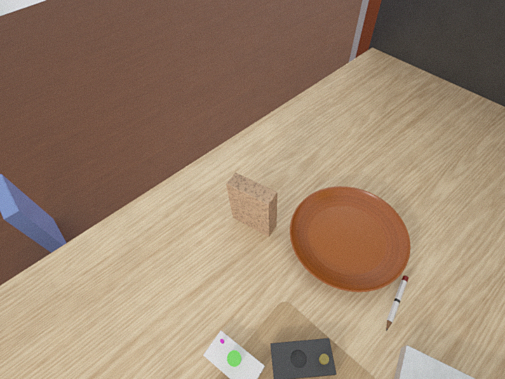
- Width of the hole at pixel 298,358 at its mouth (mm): 25 millimetres
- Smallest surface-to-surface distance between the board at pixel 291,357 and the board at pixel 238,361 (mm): 12 millimetres
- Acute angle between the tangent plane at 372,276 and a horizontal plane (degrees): 23 degrees
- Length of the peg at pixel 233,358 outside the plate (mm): 9 millimetres
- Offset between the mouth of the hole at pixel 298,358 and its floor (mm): 7 millimetres
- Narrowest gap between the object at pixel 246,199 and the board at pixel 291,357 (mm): 191 millimetres
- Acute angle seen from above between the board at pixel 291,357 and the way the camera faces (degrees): 90 degrees
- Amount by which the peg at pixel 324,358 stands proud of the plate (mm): 11 millimetres
